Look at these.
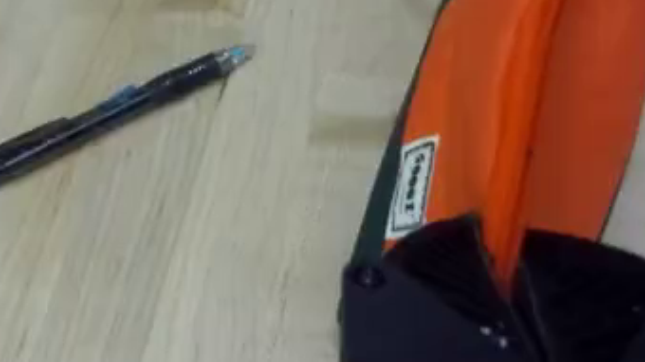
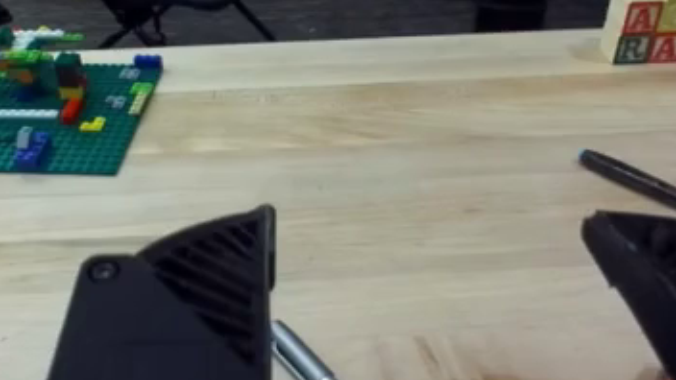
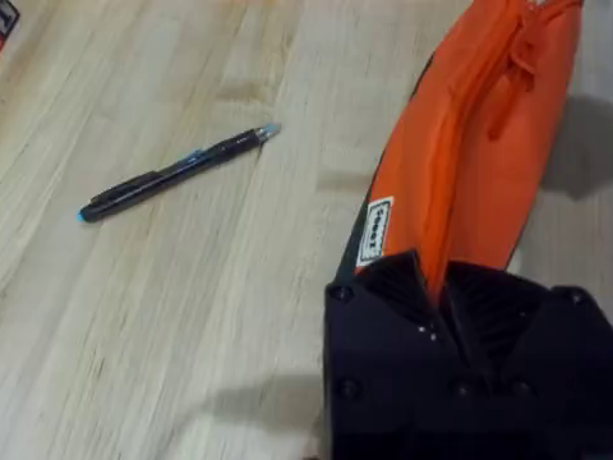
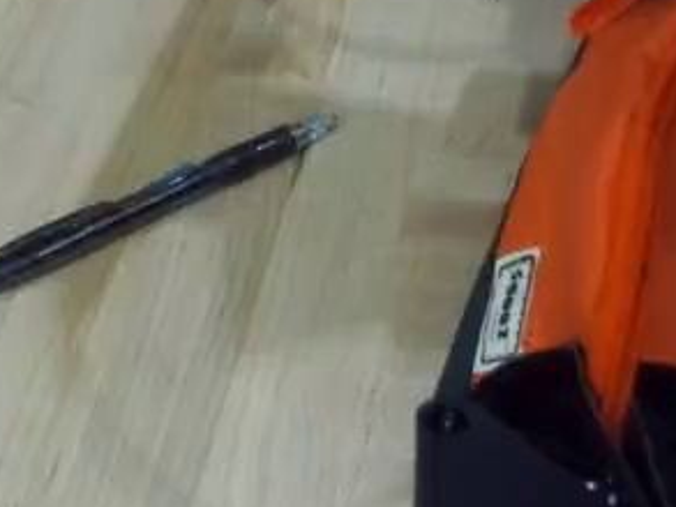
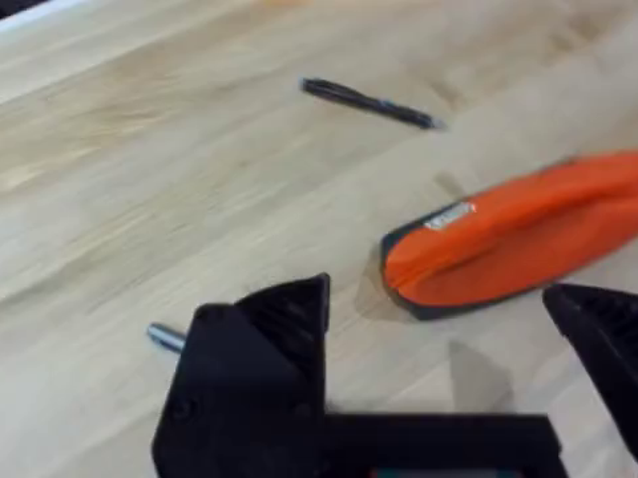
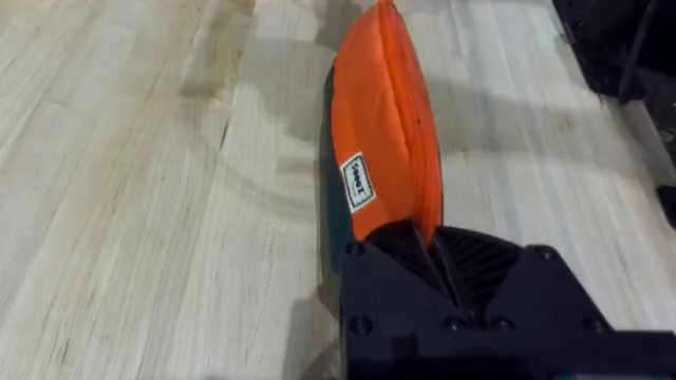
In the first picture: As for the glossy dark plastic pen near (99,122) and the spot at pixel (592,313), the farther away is the glossy dark plastic pen near (99,122).
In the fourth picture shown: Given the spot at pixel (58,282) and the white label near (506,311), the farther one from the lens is the spot at pixel (58,282).
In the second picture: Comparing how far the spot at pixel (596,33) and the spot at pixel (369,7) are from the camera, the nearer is the spot at pixel (596,33).
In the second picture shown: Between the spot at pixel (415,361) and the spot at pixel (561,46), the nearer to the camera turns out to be the spot at pixel (415,361).
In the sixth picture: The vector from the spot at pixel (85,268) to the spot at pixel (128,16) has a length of 23.9 cm.
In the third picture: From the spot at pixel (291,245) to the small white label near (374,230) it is 7.4 cm.
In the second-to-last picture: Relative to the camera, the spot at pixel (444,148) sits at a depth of 44.1 cm.
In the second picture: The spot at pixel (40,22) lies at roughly 252.1 cm from the camera.
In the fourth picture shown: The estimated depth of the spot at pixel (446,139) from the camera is 32.3 cm.
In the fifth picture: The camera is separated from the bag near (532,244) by 35.0 cm.
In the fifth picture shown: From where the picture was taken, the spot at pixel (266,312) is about 14.1 cm away.
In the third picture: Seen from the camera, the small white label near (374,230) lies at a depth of 23.2 cm.
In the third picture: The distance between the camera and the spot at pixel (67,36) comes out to 39.3 cm.
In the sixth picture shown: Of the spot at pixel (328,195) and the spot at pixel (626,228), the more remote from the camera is the spot at pixel (626,228).
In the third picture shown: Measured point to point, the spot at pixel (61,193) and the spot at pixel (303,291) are 18.6 cm apart.
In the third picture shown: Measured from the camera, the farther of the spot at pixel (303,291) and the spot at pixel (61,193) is the spot at pixel (61,193).
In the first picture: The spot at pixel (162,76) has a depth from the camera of 31.8 cm.
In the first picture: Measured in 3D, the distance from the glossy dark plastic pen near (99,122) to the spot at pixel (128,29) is 5.6 cm.
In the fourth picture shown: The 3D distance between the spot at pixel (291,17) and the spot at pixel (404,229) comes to 11.5 cm.
